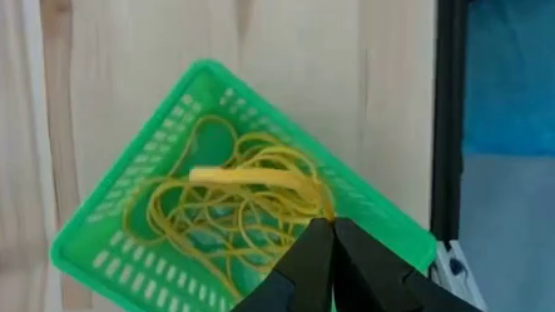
The estimated depth of the point at (231,8) from the camera is 23.3 cm.
Measured from the camera, the point at (9,256) is 22.7 cm away.
Depth-wise, of the point at (465,168) and the point at (306,217), the nearer is the point at (306,217).
The range from the camera to the green basket at (113,257) is 20.5 cm.
Along the camera's viewing axis, the point at (223,58) is 23.5 cm out.
From where the picture was taken, the point at (132,213) is about 22.9 cm away.
